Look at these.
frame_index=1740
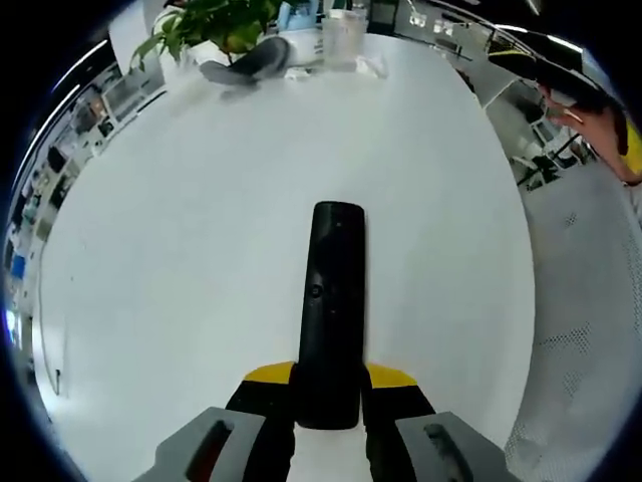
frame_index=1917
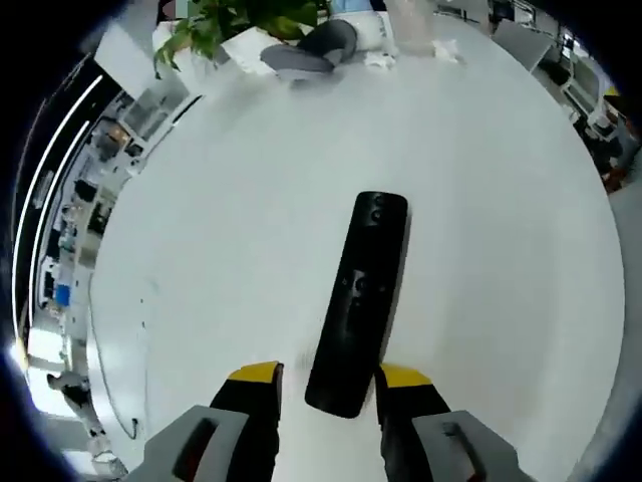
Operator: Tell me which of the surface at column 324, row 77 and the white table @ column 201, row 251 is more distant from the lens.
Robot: surface at column 324, row 77
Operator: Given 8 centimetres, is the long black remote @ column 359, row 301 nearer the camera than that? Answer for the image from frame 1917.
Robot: nope
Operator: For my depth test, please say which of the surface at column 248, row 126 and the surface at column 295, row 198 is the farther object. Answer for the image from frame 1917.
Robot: surface at column 248, row 126
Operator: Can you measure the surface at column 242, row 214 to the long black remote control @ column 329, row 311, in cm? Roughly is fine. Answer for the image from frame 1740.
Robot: 11
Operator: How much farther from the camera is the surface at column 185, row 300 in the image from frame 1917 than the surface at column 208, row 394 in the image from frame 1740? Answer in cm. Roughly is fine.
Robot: 7
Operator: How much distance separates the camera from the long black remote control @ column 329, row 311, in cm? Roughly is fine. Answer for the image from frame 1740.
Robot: 11
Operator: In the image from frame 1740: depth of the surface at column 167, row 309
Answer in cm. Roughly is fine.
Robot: 13
